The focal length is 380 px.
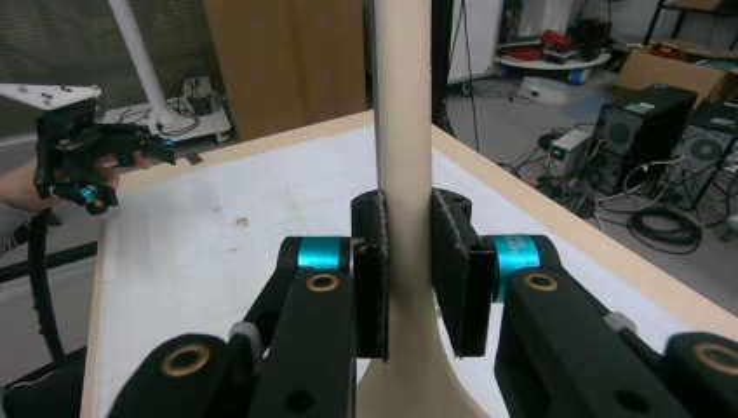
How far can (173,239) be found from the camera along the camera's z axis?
49.0 cm

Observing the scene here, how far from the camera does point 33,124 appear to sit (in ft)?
7.54

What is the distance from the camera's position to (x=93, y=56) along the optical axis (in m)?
2.21

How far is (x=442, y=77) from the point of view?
4.833 ft

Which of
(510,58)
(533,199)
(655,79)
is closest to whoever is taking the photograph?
(533,199)

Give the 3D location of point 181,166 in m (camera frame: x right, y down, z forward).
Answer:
(-0.331, -0.074, 0.667)

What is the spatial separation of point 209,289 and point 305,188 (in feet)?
0.69

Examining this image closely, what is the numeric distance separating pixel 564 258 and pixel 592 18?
10.421 feet

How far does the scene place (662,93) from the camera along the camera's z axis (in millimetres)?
1525

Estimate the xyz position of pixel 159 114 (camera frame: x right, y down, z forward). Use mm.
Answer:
(-1212, -545, 2176)

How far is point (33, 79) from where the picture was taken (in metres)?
2.16

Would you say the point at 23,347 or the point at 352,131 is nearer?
the point at 352,131

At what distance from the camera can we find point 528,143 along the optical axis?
6.589 feet

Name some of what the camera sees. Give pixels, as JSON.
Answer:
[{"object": "pale handle", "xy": [401, 131]}]

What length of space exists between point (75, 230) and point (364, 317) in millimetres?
1911

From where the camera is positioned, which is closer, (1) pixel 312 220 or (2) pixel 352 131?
(1) pixel 312 220

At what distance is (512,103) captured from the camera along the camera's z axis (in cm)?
244.0

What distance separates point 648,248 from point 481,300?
5.314 ft
